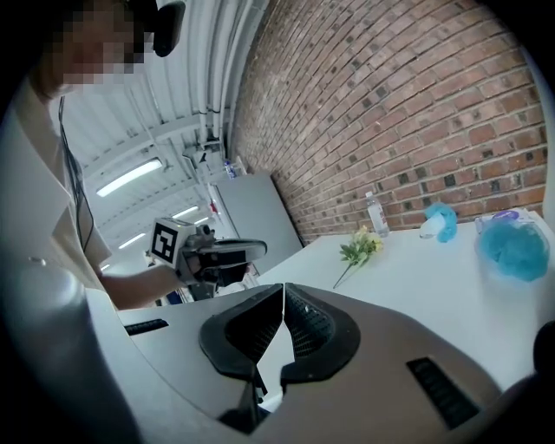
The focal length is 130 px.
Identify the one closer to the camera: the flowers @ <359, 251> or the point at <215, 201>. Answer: flowers @ <359, 251>
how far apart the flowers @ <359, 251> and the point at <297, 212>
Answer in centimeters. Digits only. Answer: 79.9
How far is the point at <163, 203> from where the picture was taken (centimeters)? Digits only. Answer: 277.3
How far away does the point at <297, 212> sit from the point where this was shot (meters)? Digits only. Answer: 1.210
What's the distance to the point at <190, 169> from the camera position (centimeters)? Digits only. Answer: 219.8
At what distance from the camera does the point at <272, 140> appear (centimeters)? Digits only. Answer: 102.0
